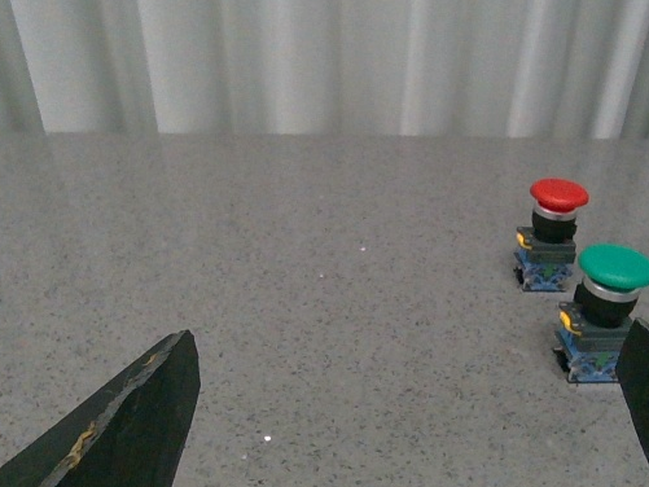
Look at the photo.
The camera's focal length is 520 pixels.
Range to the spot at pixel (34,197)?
52.8 cm.
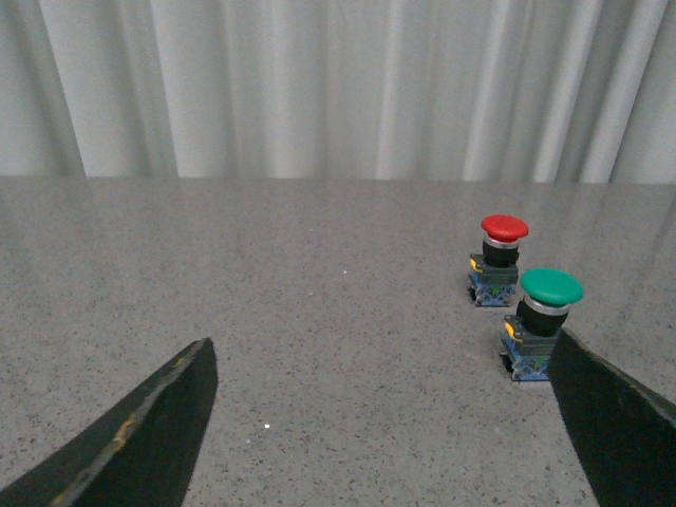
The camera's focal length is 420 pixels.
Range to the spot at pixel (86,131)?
63.7 cm.
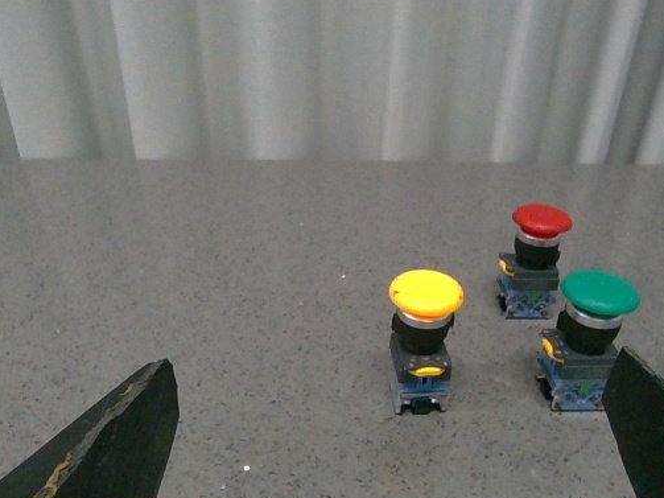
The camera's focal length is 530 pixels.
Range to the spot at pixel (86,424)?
7.7 cm.
